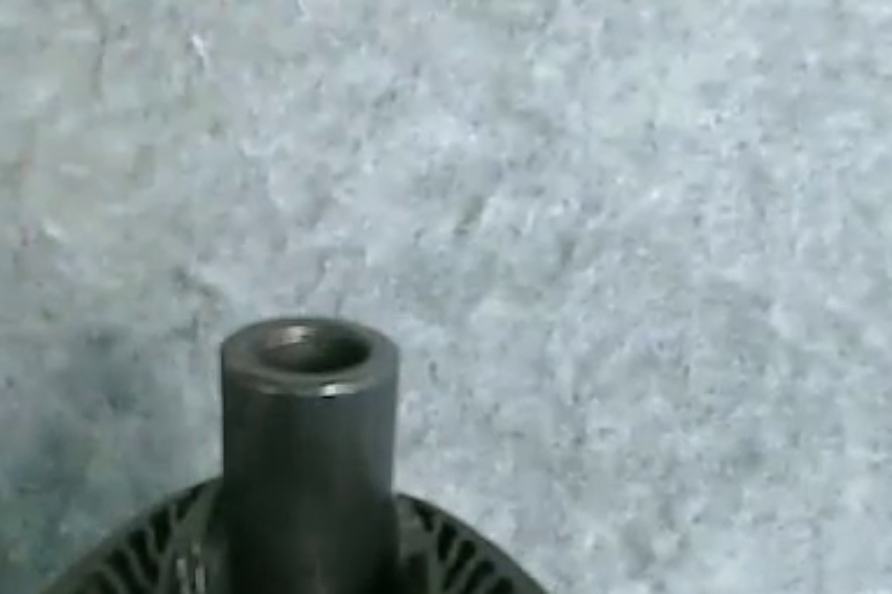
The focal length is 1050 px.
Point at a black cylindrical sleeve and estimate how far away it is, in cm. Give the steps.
Pixel: (306, 455)
Edges: (224, 496), (392, 496)
Size in the image = 392 − 224 = 168 px
Real size ≈ 1.8 cm
Depth = focal length × real size / size in the image = 1050 × 1.8 / 168 = 11.2 cm
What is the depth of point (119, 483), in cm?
17.2
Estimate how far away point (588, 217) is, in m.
0.20
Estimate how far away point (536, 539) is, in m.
0.17
